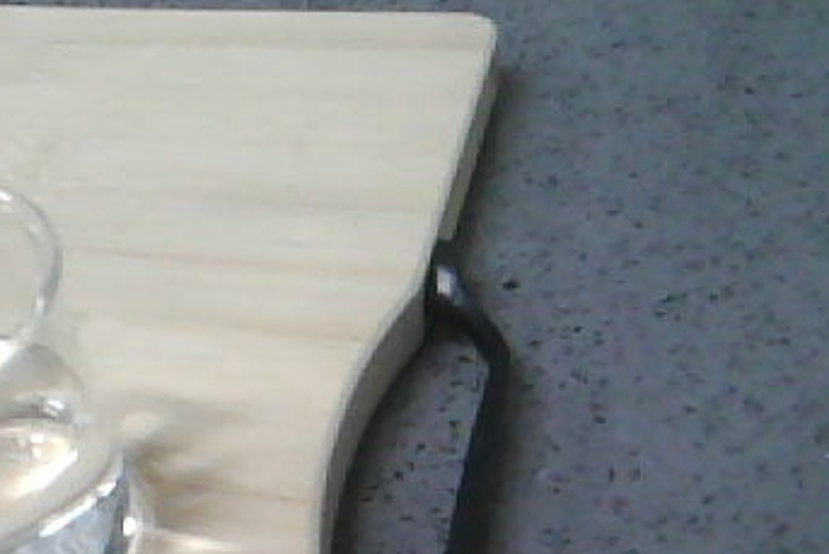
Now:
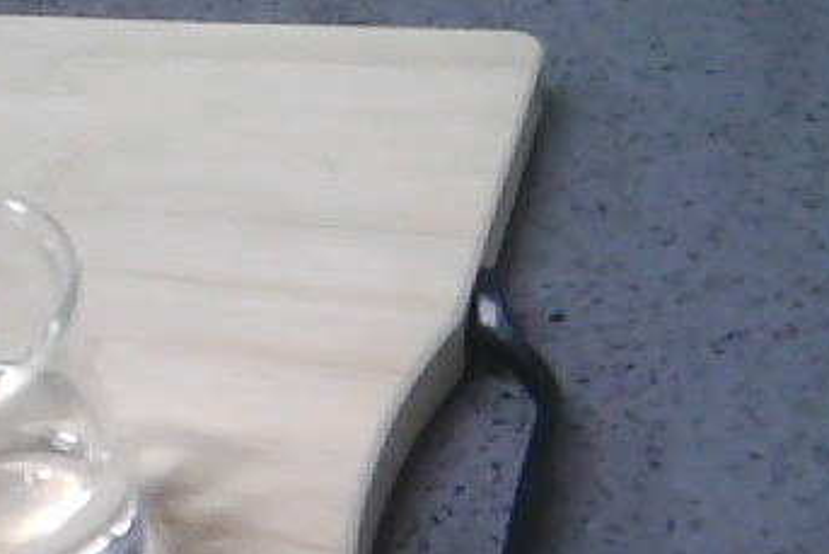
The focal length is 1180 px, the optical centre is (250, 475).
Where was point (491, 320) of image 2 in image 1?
[447, 289]
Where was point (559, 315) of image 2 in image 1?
[512, 283]
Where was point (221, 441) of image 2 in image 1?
[198, 406]
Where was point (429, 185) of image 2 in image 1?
[390, 163]
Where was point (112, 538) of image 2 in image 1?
[99, 496]
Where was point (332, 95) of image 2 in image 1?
[299, 79]
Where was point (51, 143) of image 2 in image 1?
[35, 130]
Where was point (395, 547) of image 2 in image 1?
[360, 500]
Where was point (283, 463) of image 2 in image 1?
[256, 424]
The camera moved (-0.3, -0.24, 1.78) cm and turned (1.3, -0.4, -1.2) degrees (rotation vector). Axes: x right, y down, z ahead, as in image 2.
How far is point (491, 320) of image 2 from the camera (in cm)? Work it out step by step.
Match in image 1: (447, 289)
Lens distortion: small
Without the rotation = (447, 289) rotated by (-1.3, 0.4, 1.2) degrees = (458, 320)
Disparity in x = 458 - 491 = -33 px
Pixels from centre = 458 - 250 = 208 px
Depth = (focal length * move right - pixels from centre * move ahead) / disparity = (1180 * (-0.3) - 208 * 1.78) / (-33) = (-354 - 370.24) / (-33) = -724.24 / (-33) = 21.9 cm
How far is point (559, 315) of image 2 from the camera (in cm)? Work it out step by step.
Match in image 1: (512, 283)
Lens distortion: small
Without the rotation = (512, 283) rotated by (-1.3, 0.4, 1.2) degrees = (523, 316)
Disparity in x = 523 - 559 = -36 px
Pixels from centre = 523 - 250 = 273 px
Depth = (focal length * move right - pixels from centre * move ahead) / disparity = (1180 * (-0.3) - 273 * 1.78) / (-36) = (-354 - 485.94) / (-36) = -839.94 / (-36) = 23.3 cm
